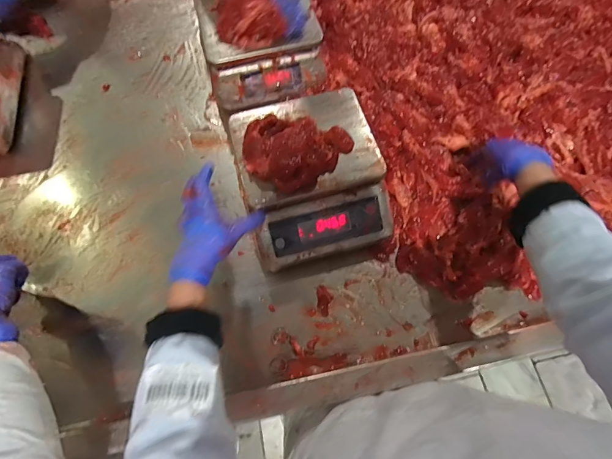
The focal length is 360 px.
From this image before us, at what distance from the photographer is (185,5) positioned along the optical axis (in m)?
0.847

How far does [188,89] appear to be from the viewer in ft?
2.551

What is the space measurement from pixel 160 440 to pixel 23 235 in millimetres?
553

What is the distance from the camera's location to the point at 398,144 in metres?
0.670

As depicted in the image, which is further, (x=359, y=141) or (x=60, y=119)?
(x=60, y=119)

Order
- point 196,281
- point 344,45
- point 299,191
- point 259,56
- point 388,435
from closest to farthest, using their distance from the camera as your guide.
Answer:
point 388,435 → point 196,281 → point 299,191 → point 259,56 → point 344,45

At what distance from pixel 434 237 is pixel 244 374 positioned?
0.383 meters

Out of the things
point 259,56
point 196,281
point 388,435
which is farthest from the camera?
point 259,56

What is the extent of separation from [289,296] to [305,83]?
1.408ft

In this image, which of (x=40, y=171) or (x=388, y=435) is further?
(x=40, y=171)

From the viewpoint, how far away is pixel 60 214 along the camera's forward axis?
667 millimetres

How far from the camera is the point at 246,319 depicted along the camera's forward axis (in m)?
0.574

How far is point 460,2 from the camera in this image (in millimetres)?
723

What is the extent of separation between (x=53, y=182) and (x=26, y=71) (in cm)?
30.3

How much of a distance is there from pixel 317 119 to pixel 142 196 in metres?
0.363

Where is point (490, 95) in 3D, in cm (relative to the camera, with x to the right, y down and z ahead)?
(34.2, -24.9, 66.0)

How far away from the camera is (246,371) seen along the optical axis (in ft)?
1.747

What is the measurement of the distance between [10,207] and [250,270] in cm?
48.2

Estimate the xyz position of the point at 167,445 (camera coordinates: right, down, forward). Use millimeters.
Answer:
(-117, 182, 301)

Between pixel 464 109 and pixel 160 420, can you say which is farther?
pixel 464 109

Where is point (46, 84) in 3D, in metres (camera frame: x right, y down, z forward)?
(-0.573, -0.320, 0.785)

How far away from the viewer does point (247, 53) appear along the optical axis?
2.183 feet

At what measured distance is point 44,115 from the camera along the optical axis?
759mm
